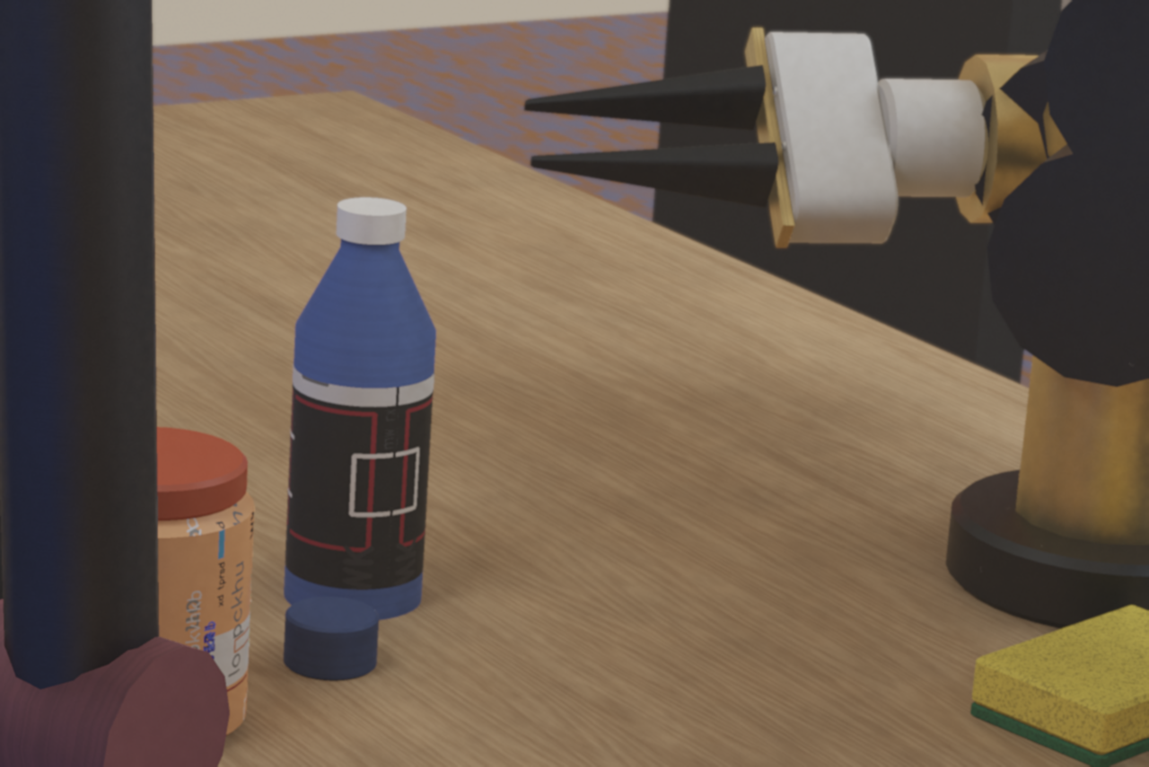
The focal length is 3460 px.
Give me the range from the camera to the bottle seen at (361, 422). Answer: 1.5 m.
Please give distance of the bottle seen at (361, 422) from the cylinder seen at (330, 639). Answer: 0.1 m.
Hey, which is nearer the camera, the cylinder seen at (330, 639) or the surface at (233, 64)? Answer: The cylinder seen at (330, 639).
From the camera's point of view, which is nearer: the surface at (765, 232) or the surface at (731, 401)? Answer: The surface at (731, 401).
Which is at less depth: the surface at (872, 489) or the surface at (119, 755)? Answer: The surface at (119, 755).
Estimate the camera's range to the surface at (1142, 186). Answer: 1.5 m.
